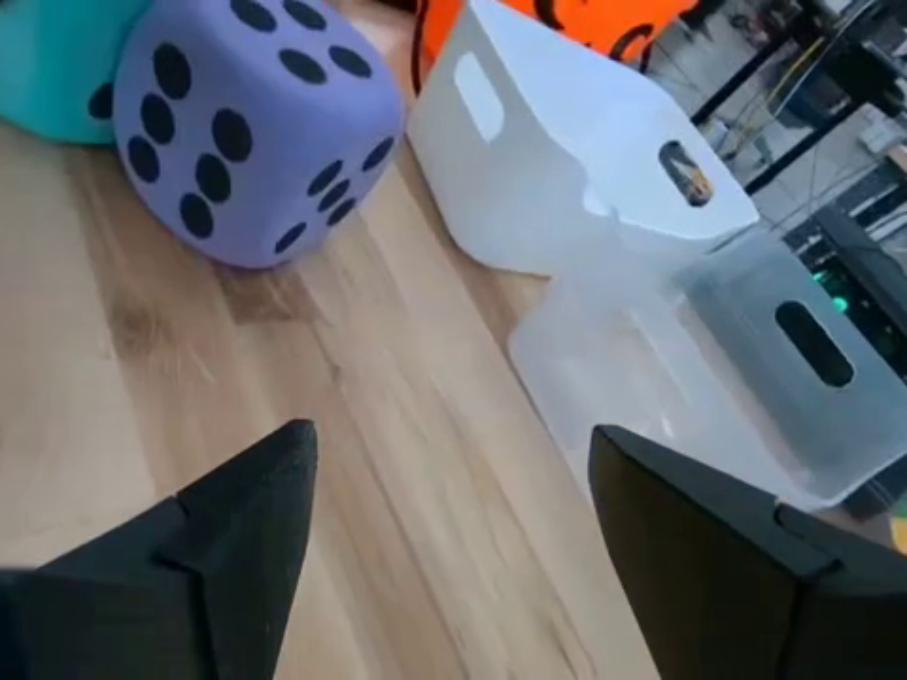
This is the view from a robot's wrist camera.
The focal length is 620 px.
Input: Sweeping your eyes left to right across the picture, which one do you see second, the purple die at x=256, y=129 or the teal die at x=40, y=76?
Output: The purple die
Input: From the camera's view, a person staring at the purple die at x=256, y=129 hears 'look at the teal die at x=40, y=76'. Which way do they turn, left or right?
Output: Left
